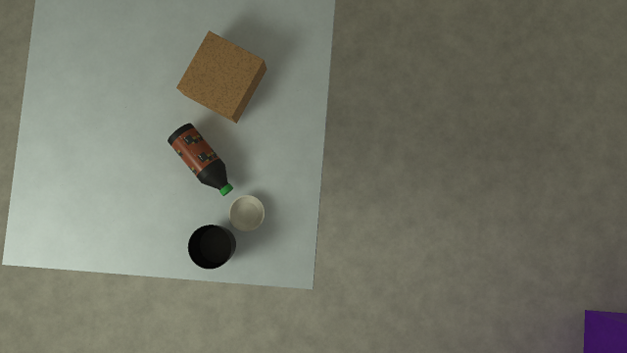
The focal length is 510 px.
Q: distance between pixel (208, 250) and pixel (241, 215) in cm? 11.1 centimetres.
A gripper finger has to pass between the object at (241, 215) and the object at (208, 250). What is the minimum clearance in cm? 1.4 centimetres.
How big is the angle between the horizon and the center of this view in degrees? 85 degrees.
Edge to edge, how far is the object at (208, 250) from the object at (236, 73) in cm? 23.9 centimetres.
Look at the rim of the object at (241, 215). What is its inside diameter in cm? 7.5 centimetres.
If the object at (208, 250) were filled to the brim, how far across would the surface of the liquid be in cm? 9.2 centimetres.
